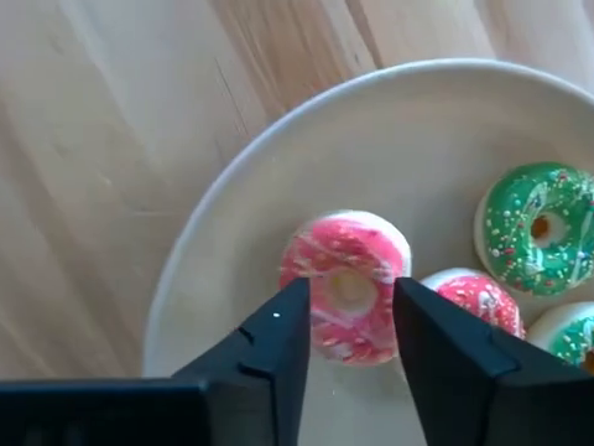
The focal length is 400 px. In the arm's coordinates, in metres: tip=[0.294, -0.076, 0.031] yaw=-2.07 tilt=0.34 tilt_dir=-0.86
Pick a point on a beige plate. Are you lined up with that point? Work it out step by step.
Beige plate: at (227, 248)
Where the gripper would land: (347, 279)
Gap right in the image: about -0.038 m
Gap up in the image: about 0.009 m
Image right, in the arm's axes = (cos(yaw), sin(yaw)) = (cos(-2.07), sin(-2.07)) = (-0.479, -0.878)
Image up, in the arm's axes = (-sin(yaw), cos(yaw)) = (0.878, -0.479)
Move = gap right * image right + gap up * image up = -0.038 * (-0.479, -0.878) + 0.009 * (0.878, -0.479) = (0.026, 0.029) m
Goal = tip + move = (0.294, -0.076) + (0.026, 0.029) = (0.320, -0.047) m
Length of the move = sqrt(0.026^2 + 0.029^2) = 0.039 m
Lined up (within 0.02 m)? 0.039 >= 0.02, so no
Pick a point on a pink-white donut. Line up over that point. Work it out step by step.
Pink-white donut: at (343, 275)
Where the gripper would land: (347, 279)
Gap right in the image: about 0.000 m
Gap up in the image: about 0.001 m
Image right, in the arm's axes = (cos(yaw), sin(yaw)) = (cos(-2.07), sin(-2.07)) = (-0.479, -0.878)
Image up, in the arm's axes = (-sin(yaw), cos(yaw)) = (0.878, -0.479)
Move = gap right * image right + gap up * image up = 0.000 * (-0.479, -0.878) + 0.001 * (0.878, -0.479) = (0.001, 0.000) m
Goal = tip + move = (0.294, -0.076) + (0.001, 0.000) = (0.295, -0.076) m
Length of the move = sqrt(0.001^2 + 0.000^2) = 0.001 m
Lined up to begin with (within 0.02 m)? 0.001 < 0.02, so yes
